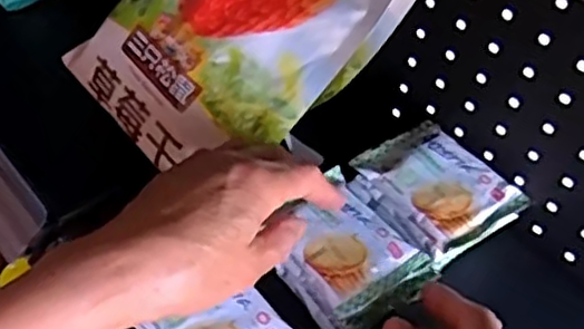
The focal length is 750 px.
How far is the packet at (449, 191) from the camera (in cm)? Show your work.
Edges: (378, 146), (490, 234)
Physical size ≈ 9.1 cm
Apparent size = √((490 - 378)² + (234 - 146)²) = 142 px
Distance = focal length · physical size / apparent size = 750 · 9.1 / 142 = 48.1 cm
